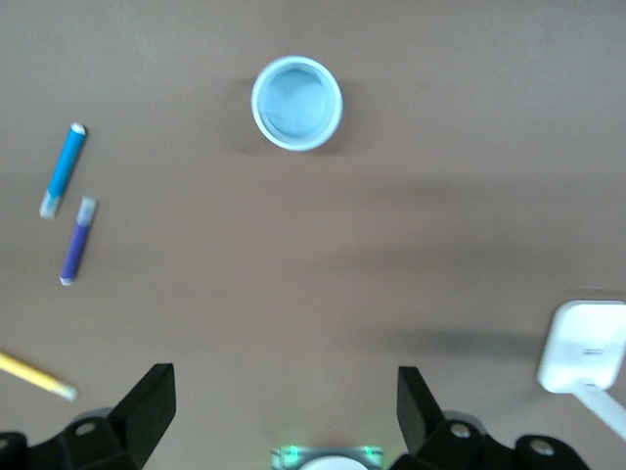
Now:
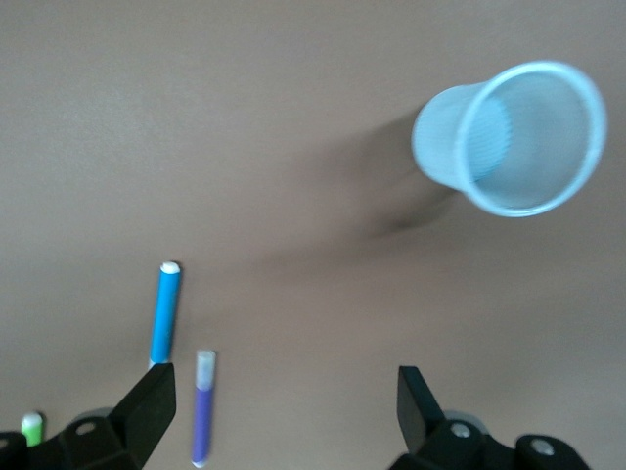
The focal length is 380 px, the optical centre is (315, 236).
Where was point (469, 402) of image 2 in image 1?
[268, 293]
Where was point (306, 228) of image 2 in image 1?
[180, 132]
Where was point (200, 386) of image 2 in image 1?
[79, 221]
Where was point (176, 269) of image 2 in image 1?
[82, 132]
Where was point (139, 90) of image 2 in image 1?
out of view
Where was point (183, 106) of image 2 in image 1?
[114, 19]
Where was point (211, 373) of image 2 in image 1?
[90, 215]
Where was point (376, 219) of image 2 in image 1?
[228, 141]
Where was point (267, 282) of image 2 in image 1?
[145, 161]
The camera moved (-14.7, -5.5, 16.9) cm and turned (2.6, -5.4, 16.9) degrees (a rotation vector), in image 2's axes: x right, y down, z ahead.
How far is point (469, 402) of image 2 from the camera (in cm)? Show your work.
Same point in image 1: (268, 293)
Lens distortion: small
Corrected for the turn = (268, 293) rotated by (-2.6, 5.4, -16.9) degrees = (324, 316)
Disparity in x = 324 − 469 = -145 px
Pixels from centre = 324 − 315 = 9 px
Depth = (focal length × move right − pixels from centre × move ahead) ÷ disparity = (380 × (-14.7) − 9 × 16.9) ÷ (-145) = (-5586 − 152.1) ÷ (-145) = -5738.1 ÷ (-145) = 39.6 cm
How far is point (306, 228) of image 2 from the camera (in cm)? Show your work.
Same point in image 1: (180, 132)
Lens distortion: small
Corrected for the turn = (180, 132) rotated by (-2.6, 5.4, -16.9) degrees = (199, 190)
Disparity in x = 199 − 306 = -107 px
Pixels from centre = 199 − 315 = -116 px
Depth = (focal length × move right − pixels from centre × move ahead) ÷ disparity = (380 × (-14.7) − (-116) × 16.9) ÷ (-107) = (-5586 − (-1960.4)) ÷ (-107) = -3625.6 ÷ (-107) = 33.9 cm
